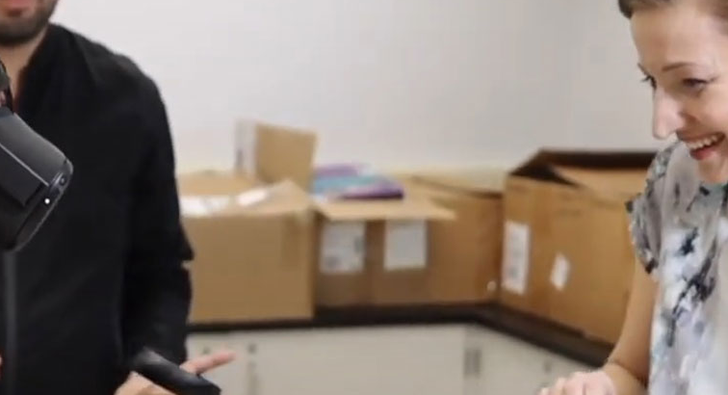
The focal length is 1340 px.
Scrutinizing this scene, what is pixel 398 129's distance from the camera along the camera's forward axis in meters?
3.59

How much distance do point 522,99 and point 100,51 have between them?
5.80 feet

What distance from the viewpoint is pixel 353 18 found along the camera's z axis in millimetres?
3525

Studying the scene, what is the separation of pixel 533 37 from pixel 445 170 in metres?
0.44

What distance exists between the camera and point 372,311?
3.08m

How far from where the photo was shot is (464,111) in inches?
144

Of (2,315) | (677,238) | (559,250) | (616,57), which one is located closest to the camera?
(677,238)

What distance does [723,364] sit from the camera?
4.83 ft

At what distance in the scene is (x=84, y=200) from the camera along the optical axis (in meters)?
2.05

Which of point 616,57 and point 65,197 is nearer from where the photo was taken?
point 65,197

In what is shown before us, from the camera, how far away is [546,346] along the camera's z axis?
2.86 metres

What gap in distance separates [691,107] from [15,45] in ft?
3.52

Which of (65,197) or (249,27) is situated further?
(249,27)

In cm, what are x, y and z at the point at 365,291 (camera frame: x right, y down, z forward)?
(0, 22, 312)

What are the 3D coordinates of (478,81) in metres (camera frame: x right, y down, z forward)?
(0.31, -0.31, 3.65)

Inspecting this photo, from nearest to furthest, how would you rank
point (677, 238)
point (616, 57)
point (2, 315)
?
point (677, 238) → point (2, 315) → point (616, 57)

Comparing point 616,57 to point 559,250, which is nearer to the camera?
point 559,250

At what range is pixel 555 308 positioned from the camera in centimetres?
298

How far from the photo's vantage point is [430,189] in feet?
10.9

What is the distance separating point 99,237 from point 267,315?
3.12 ft

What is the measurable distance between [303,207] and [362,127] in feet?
2.20

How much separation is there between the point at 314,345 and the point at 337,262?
20cm

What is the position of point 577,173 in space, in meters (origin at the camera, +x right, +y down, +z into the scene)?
(0.47, -0.05, 2.97)
